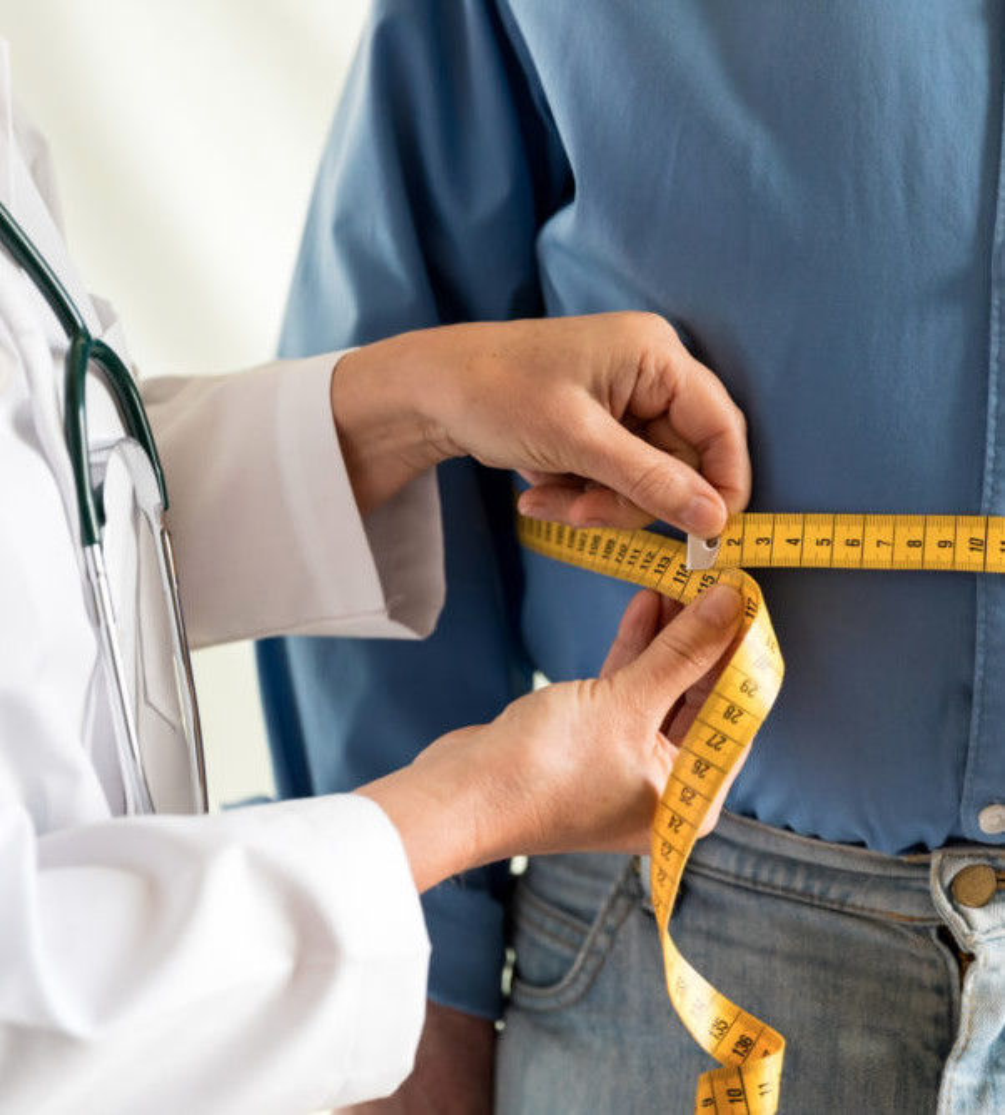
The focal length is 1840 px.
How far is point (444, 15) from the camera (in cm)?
62.5
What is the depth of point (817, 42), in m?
0.540
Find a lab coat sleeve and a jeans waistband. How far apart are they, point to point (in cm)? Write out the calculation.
Lab coat sleeve: pixel (286, 514), depth ~ 63.3 cm
Jeans waistband: pixel (813, 870), depth ~ 58.1 cm
Difference across the image ~ 20.7 cm
Depth difference = 63.3 - 58.1 = 5.2 cm
Distance = sqrt(difference across the image**2 + depth difference**2) = sqrt(20.7**2 + 5.2**2) = 21.3 cm
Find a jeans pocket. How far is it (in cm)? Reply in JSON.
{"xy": [566, 933], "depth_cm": 64.4}
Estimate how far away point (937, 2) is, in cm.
53.0
